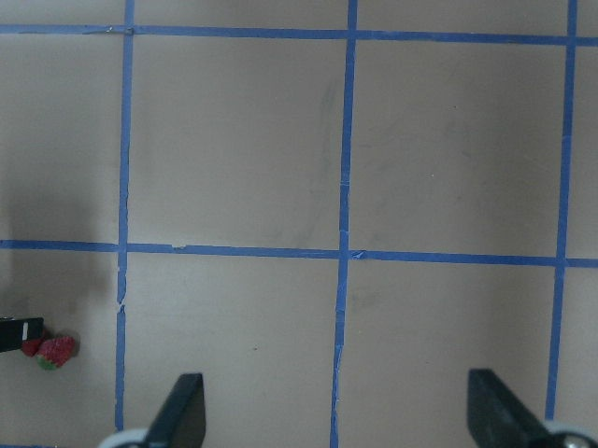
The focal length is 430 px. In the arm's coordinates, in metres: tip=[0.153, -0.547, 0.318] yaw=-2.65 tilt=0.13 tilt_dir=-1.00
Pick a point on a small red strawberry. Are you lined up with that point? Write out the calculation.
Small red strawberry: at (54, 352)
Spot straight below the gripper: (318, 284)
Offset right in the image ≈ -0.282 m
Offset up in the image ≈ -0.065 m
Image right, in the arm's axes = (cos(yaw), sin(yaw)) = (cos(-2.65), sin(-2.65)) = (-0.882, -0.472)
Image up, in the arm's axes = (-sin(yaw), cos(yaw)) = (0.472, -0.882)
Move = offset right × image right + offset up × image up = -0.282 × (-0.882, -0.472) + (-0.065) × (0.472, -0.882) = (0.218, 0.190) m
Target = tip + move = (0.153, -0.547) + (0.218, 0.190) = (0.371, -0.357) m
Distance to move = √(0.218² + 0.190²) = 0.289 m
Lined up (within 0.02 m)? 0.289 ≥ 0.02, so no
